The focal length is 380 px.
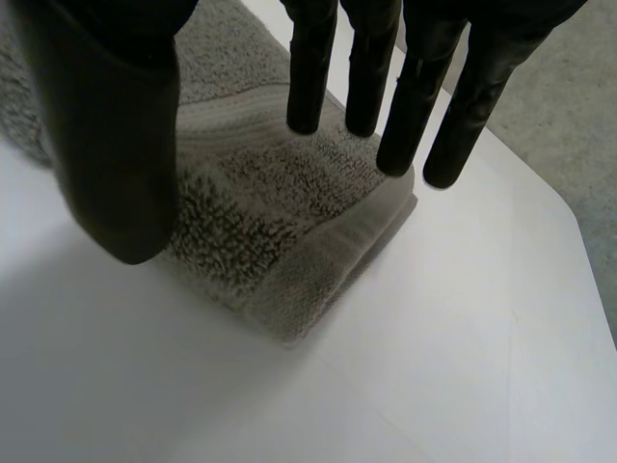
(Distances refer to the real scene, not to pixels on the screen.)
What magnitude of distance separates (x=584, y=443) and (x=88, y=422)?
24.6 centimetres

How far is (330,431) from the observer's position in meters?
0.125

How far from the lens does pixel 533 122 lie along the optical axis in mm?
544

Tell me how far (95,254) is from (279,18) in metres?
0.318

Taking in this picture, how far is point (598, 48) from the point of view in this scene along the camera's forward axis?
18.80 inches

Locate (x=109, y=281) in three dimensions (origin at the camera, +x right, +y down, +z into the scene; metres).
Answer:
(-0.060, 0.016, 0.116)

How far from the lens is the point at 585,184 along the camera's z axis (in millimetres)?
550

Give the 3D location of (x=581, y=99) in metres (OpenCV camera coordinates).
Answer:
(0.374, -0.174, 0.508)

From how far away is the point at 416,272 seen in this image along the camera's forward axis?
21.0 centimetres

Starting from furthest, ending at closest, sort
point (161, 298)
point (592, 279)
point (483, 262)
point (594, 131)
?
point (594, 131) → point (592, 279) → point (483, 262) → point (161, 298)

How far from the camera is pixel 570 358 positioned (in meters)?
0.260

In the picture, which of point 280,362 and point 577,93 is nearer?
point 280,362

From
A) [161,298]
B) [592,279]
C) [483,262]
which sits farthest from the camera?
[592,279]

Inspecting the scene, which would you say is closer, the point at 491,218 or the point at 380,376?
the point at 380,376

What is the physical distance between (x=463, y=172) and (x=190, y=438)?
34.1cm

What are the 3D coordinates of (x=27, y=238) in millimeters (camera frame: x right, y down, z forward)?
(-82, 3, 111)

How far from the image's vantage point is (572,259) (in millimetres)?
402

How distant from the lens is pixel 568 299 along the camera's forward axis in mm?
326

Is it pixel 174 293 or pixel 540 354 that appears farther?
pixel 540 354

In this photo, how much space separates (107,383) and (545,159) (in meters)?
0.631

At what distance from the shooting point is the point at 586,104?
19.99 inches

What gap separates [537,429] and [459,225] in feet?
0.452

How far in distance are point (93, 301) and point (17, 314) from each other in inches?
0.71
